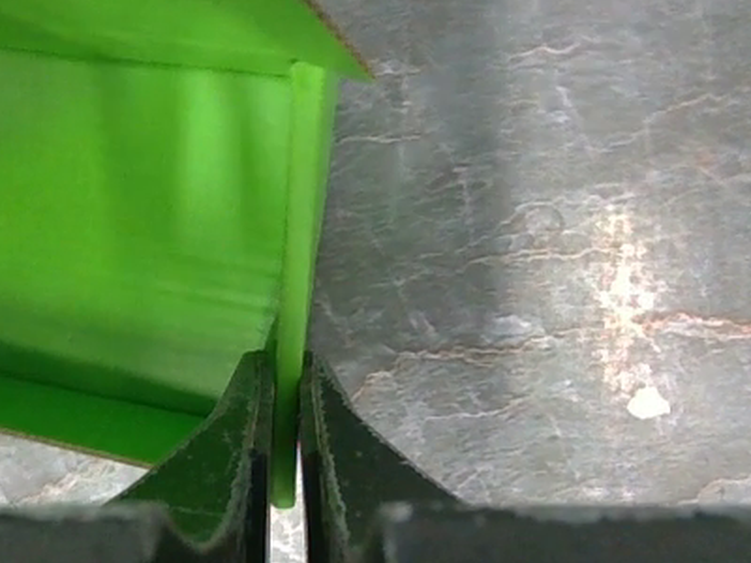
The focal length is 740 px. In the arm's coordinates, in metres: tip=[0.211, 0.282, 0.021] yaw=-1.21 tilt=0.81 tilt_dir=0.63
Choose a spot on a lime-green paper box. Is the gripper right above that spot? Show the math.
Lime-green paper box: pixel (55, 209)
Going straight down, the gripper lands at: (286, 376)
Gap right in the picture ~ -0.053 m
Gap up in the picture ~ 0.034 m
Picture right, in the arm's axes = (cos(yaw), sin(yaw)) = (cos(-1.21), sin(-1.21)) = (0.353, -0.936)
Picture up, in the arm's axes = (-sin(yaw), cos(yaw)) = (0.936, 0.353)
Move = gap right * picture right + gap up * picture up = -0.053 * (0.353, -0.936) + 0.034 * (0.936, 0.353) = (0.013, 0.062) m
Goal = tip + move = (0.211, 0.282) + (0.013, 0.062) = (0.224, 0.344) m
Length of the move = sqrt(0.013**2 + 0.062**2) = 0.063 m
Lined up (within 0.02 m)? 0.063 >= 0.02, so no
